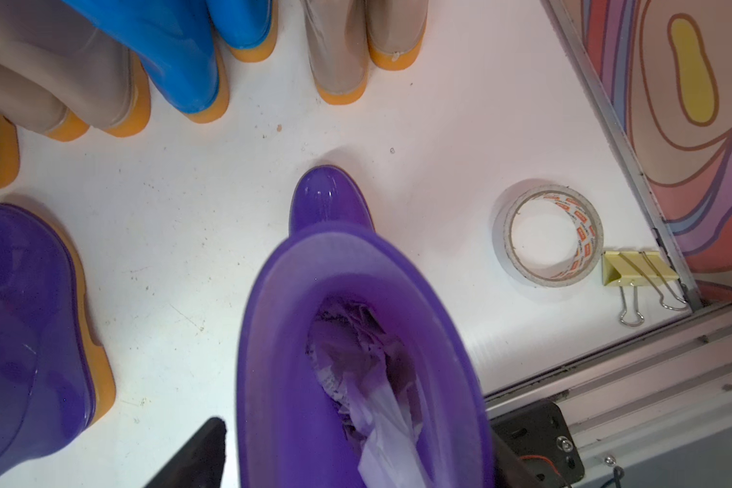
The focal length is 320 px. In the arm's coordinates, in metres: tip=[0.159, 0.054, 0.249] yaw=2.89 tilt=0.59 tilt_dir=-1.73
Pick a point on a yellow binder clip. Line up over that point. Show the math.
Yellow binder clip: at (635, 271)
Where the gripper would land: (361, 333)
Offset right in the picture: about 0.257 m
Offset up in the picture: about 0.060 m
Picture right, in the arm's axes = (cos(yaw), sin(yaw)) = (cos(2.89), sin(2.89)) = (-0.969, 0.249)
Picture up, in the arm's axes = (-sin(yaw), cos(yaw)) = (-0.249, -0.969)
Move = offset right * picture right + offset up * picture up = 0.257 * (-0.969, 0.249) + 0.060 * (-0.249, -0.969) = (-0.264, 0.006) m
Target = tip + move = (0.159, 0.054) + (-0.264, 0.006) = (-0.105, 0.060) m
Distance to move = sqrt((-0.264)^2 + 0.006^2) = 0.264 m
Lined up before the move (within 0.02 m)? 0.264 >= 0.02, so no
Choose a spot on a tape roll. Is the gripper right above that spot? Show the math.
Tape roll: at (549, 233)
Where the gripper would land: (361, 333)
Offset right in the picture: about 0.192 m
Offset up in the picture: about 0.097 m
Picture right, in the arm's axes = (cos(yaw), sin(yaw)) = (cos(2.89), sin(2.89)) = (-0.969, 0.249)
Picture up, in the arm's axes = (-sin(yaw), cos(yaw)) = (-0.249, -0.969)
Move = offset right * picture right + offset up * picture up = 0.192 * (-0.969, 0.249) + 0.097 * (-0.249, -0.969) = (-0.210, -0.046) m
Target = tip + move = (0.159, 0.054) + (-0.210, -0.046) = (-0.051, 0.008) m
Distance to move = sqrt((-0.210)^2 + (-0.046)^2) = 0.215 m
Lined up (within 0.02 m)? 0.215 >= 0.02, so no
